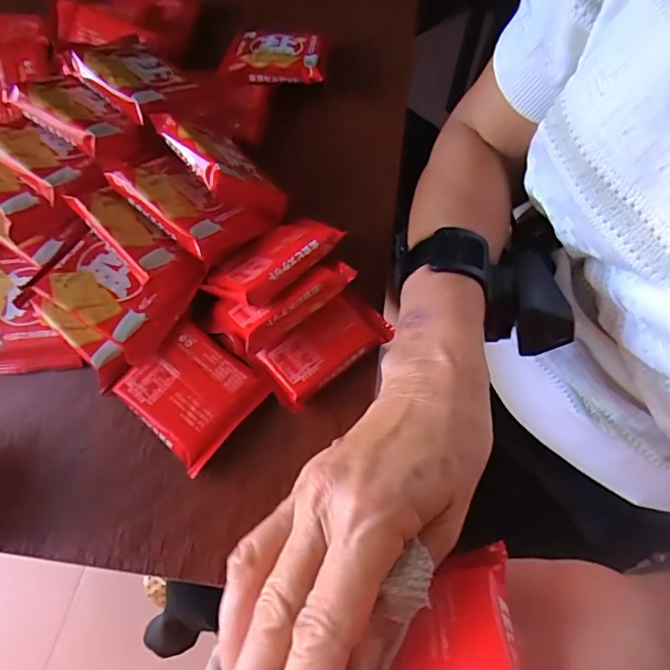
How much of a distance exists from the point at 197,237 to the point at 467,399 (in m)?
0.204

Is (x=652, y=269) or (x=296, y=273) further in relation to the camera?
(x=296, y=273)

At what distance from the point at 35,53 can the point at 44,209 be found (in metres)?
0.166

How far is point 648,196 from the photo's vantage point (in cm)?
22.8

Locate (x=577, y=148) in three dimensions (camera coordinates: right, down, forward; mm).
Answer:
(117, -90, 247)

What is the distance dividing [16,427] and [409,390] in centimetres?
28.2

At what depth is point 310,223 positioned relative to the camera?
1.213ft

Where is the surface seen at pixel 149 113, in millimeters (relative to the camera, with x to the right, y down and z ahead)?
(-128, -152, 352)

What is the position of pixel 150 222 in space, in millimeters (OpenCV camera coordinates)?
(-123, -75, 341)

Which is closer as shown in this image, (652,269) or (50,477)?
(652,269)

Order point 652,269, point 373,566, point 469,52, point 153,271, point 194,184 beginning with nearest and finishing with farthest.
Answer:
point 373,566
point 652,269
point 153,271
point 194,184
point 469,52

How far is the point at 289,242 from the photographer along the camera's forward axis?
350 millimetres

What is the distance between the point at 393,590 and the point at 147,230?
0.271 meters

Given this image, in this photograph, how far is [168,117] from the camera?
0.348 m

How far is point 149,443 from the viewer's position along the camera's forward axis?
1.129 feet

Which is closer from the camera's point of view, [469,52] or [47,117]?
[47,117]

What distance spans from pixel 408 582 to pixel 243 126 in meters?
0.362

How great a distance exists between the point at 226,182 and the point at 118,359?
13.9cm

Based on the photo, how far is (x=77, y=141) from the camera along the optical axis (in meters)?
0.346

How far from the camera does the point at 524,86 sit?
291 millimetres

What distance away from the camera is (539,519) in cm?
37.9

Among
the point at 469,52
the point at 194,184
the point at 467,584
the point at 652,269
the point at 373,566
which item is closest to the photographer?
the point at 373,566

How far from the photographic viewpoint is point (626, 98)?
218 millimetres
